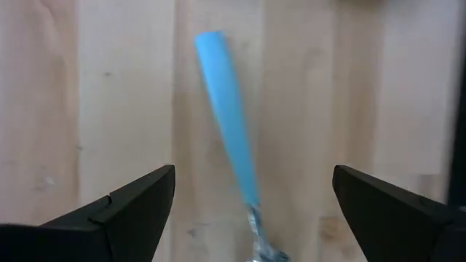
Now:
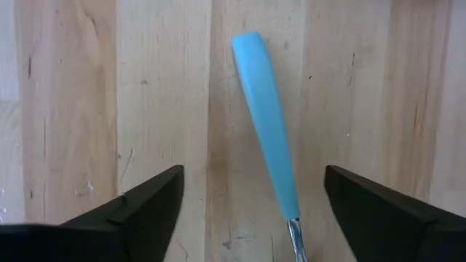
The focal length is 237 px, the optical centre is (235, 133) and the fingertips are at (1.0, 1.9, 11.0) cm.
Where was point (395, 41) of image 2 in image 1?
[339, 43]
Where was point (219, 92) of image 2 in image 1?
[183, 88]
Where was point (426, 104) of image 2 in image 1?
[369, 100]
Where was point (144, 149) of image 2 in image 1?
[108, 142]
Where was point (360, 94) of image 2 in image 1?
[311, 91]
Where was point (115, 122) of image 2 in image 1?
[76, 114]
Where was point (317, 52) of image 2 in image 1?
[273, 52]
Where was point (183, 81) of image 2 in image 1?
[148, 76]
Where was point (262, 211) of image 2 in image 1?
[225, 200]
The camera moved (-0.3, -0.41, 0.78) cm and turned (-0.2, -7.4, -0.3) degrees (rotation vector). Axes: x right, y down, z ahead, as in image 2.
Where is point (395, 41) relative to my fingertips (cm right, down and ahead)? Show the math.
Same point in image 1: (339, 43)
Lens distortion: small
Without the rotation = (339, 43) rotated by (0.2, 7.4, 0.3) degrees = (379, 36)
Parallax in x = 379 - 395 = -16 px
Pixels from centre = 379 - 235 = 144 px
Depth = (focal length * move right - pixels from centre * move ahead) / parallax = (237 * (-0.3) - 144 * 0.78) / (-16) = (-71.1 - 112.32) / (-16) = -183.42 / (-16) = 11.5 cm
Right of the camera = (x - centre x) * depth / focal length = (395 - 235) * 11.5 / 237 = 7.8 cm
Down from the camera = (y - centre y) * depth / focal length = (41 - 133) * 11.5 / 237 = -4.5 cm
From the fingertips = (right, down, depth) - fingertips = (7.8, -4.5, 11.5) - (1.0, 1.9, 11.0) = (6.8, -6.4, 0.5) cm
Is that point where the fingertips would close? no
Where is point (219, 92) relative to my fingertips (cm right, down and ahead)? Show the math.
Same point in image 1: (183, 88)
Lens distortion: small
Without the rotation = (183, 88) rotated by (0.2, 7.4, 0.3) degrees = (215, 88)
Parallax in x = 215 - 219 = -4 px, too small to triangulate
Depth by eye ~ 11.4 cm
Right of the camera = (x - centre x) * depth / focal length = (219 - 235) * 11.4 / 237 = -0.8 cm
Down from the camera = (y - centre y) * depth / focal length = (92 - 133) * 11.4 / 237 = -2.0 cm
From the fingertips = (right, down, depth) - fingertips = (-0.8, -2.0, 11.4) - (1.0, 1.9, 11.0) = (-1.8, -3.9, 0.4) cm
Is that point where the fingertips would close? no
